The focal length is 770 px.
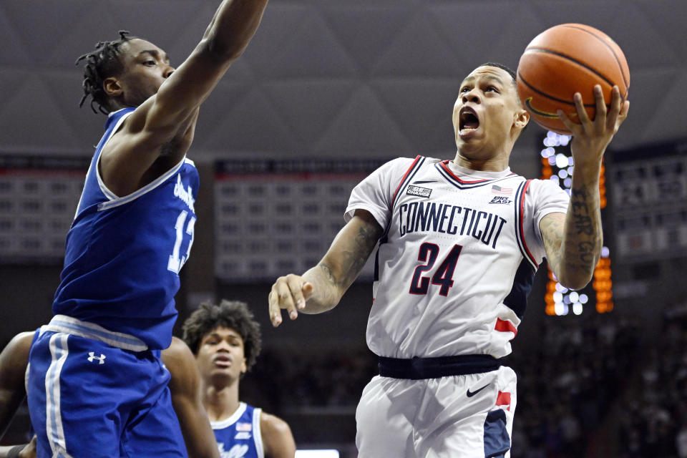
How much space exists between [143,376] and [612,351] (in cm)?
1435

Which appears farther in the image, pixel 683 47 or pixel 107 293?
pixel 683 47

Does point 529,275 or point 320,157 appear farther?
point 320,157

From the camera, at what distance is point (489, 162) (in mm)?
3432

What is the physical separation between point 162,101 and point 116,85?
71cm

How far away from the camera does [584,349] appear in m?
16.1

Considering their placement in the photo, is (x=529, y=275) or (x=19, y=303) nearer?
(x=529, y=275)

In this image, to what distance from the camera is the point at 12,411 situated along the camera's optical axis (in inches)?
137

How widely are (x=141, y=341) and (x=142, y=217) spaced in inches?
19.5

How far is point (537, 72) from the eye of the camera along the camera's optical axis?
2898 mm

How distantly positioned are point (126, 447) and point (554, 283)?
10689mm

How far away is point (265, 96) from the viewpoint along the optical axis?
16.7 meters

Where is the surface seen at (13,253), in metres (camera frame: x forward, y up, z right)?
(14.76, -0.47, -6.34)

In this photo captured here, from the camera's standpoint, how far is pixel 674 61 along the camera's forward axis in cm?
1673

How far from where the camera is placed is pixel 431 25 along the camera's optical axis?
16641mm

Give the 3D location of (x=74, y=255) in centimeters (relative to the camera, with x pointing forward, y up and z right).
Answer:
(307, -10, -107)

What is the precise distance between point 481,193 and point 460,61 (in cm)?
1408

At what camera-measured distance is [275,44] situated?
655 inches

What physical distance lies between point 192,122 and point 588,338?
14715mm

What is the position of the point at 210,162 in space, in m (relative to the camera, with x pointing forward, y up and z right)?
(16.20, 1.40, -2.81)

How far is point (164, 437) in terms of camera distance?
3.02 m
